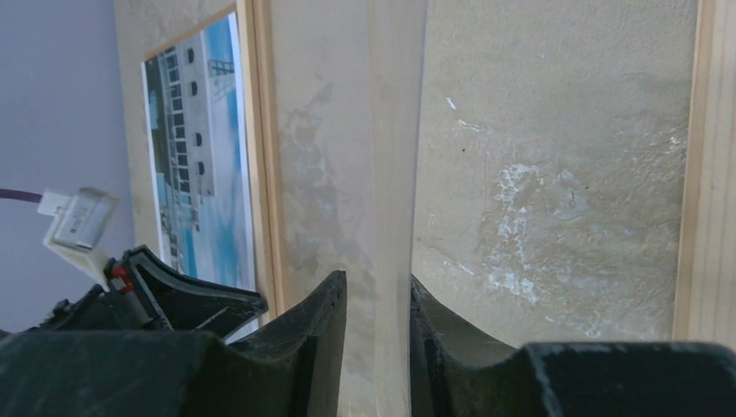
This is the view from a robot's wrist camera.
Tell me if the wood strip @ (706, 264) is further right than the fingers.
yes
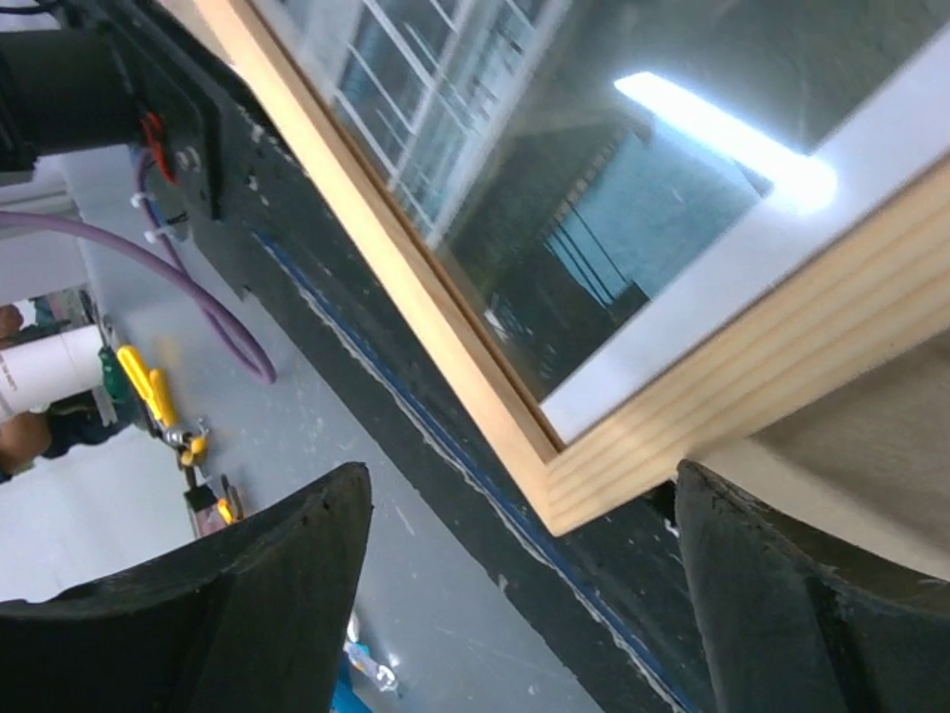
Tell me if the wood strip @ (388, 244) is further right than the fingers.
no
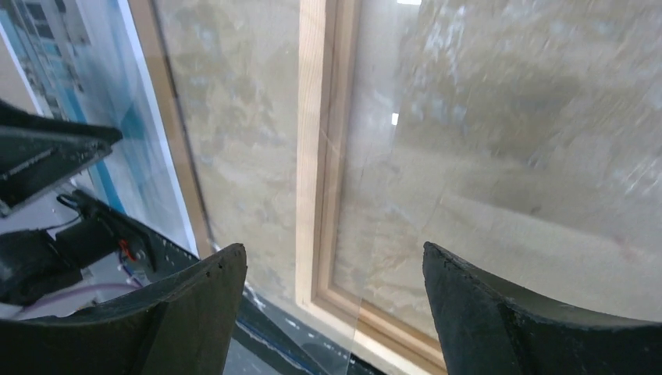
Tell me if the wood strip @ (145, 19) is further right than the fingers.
no
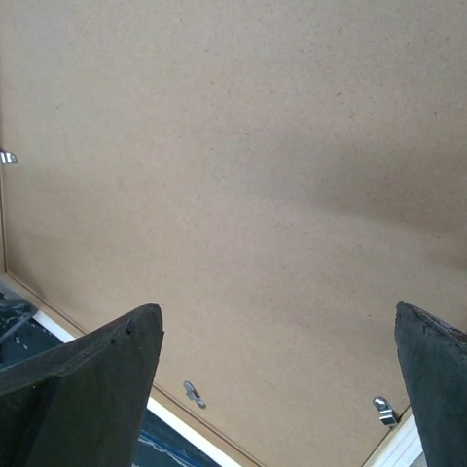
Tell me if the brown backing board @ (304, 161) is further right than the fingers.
yes
